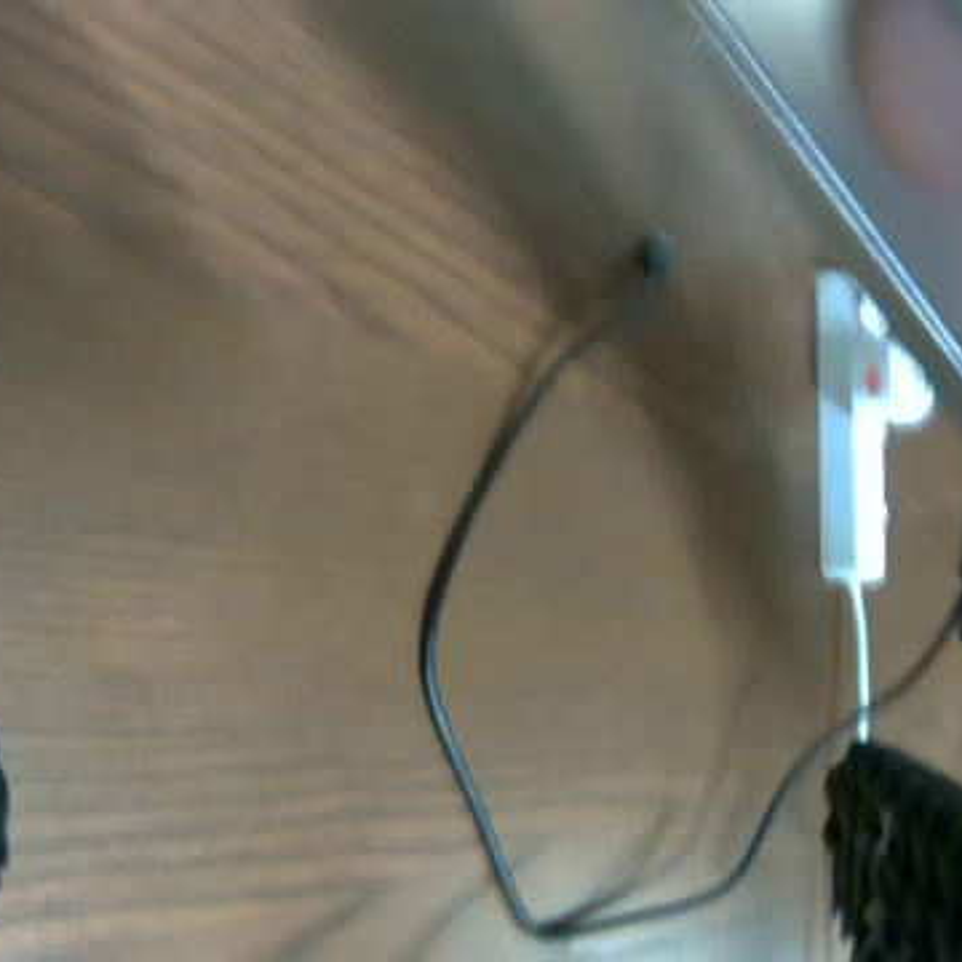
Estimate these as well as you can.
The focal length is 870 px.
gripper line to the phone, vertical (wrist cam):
48 mm up
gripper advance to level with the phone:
97 mm
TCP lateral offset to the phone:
96 mm right
